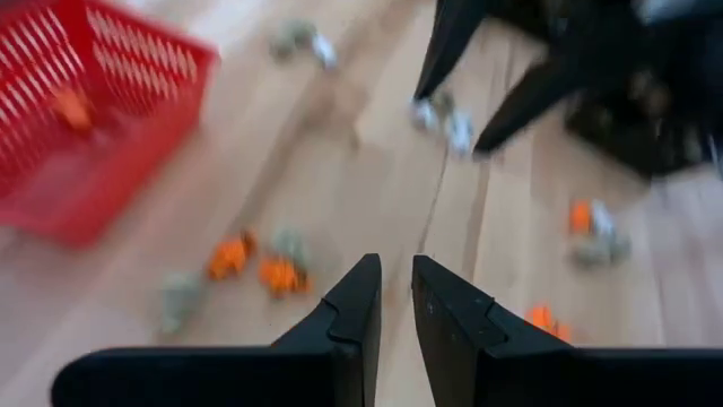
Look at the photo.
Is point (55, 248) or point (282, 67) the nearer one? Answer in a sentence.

That would be point (55, 248).

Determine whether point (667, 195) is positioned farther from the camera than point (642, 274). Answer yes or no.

yes

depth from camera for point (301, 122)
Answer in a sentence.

The camera is 30.8 cm from point (301, 122).

